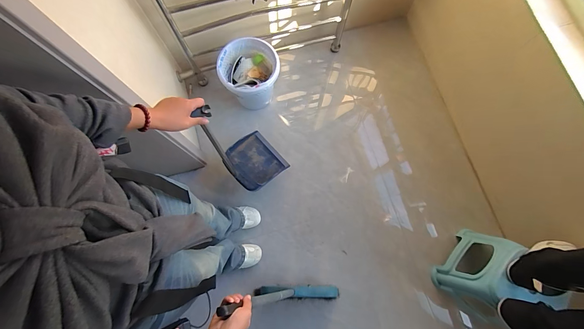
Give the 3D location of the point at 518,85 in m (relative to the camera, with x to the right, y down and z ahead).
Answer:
(0.928, -0.323, 1.096)

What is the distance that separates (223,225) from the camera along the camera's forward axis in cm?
107.3

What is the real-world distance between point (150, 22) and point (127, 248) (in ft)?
3.75

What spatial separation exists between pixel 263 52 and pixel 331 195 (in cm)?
74.8

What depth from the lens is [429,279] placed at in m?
1.23

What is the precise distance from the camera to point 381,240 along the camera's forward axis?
4.030ft

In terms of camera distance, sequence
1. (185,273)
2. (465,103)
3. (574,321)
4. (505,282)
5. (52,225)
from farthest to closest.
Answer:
(465,103) > (505,282) > (574,321) > (185,273) > (52,225)

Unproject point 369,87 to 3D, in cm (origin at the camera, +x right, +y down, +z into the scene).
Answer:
(67.1, -66.1, 231.3)

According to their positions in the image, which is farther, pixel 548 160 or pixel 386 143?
pixel 386 143

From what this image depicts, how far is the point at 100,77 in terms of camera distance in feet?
1.93

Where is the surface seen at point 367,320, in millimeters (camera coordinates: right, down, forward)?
(333, 687, 1182)

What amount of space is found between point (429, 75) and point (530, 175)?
663 millimetres

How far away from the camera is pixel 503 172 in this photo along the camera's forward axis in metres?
1.20

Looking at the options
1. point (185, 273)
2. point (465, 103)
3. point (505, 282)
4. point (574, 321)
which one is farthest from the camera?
point (465, 103)

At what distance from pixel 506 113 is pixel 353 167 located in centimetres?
68.4

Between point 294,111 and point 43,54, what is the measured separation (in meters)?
1.79

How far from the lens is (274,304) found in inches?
48.47

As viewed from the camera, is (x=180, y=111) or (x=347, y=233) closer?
(x=180, y=111)

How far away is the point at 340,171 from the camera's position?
1.32 meters

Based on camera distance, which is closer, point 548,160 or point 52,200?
point 52,200

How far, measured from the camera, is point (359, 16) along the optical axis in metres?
1.46

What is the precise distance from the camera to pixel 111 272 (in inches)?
9.61

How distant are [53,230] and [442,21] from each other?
62.34 inches
